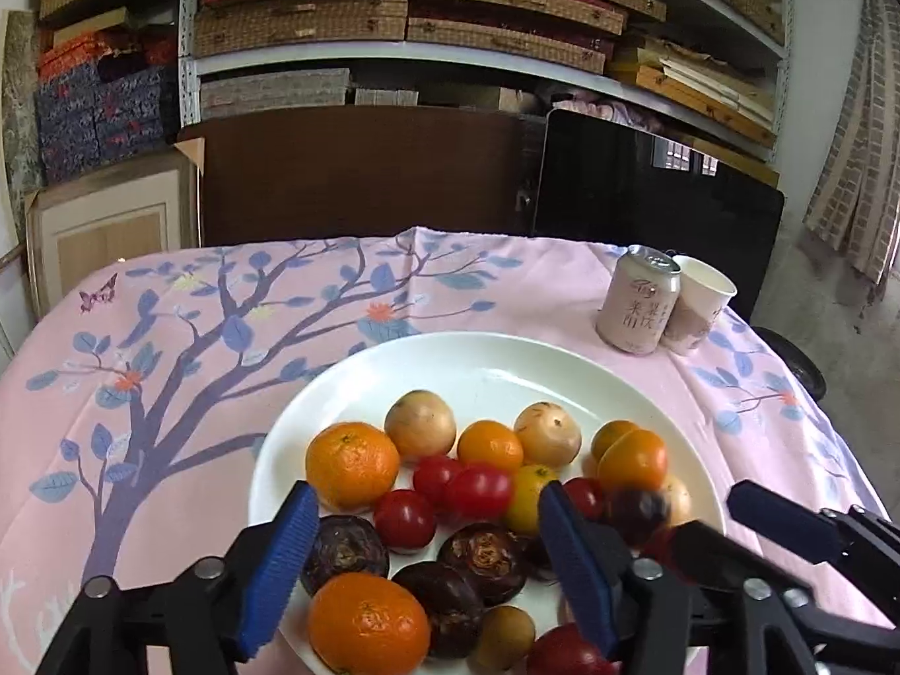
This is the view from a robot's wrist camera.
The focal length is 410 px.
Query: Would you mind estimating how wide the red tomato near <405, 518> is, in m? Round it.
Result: 0.03 m
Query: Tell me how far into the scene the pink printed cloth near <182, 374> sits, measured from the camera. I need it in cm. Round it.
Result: 27 cm
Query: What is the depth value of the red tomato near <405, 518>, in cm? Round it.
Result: 18 cm
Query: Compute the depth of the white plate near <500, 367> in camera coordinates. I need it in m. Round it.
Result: 0.28 m
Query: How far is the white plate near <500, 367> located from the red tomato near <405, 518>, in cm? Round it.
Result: 14 cm
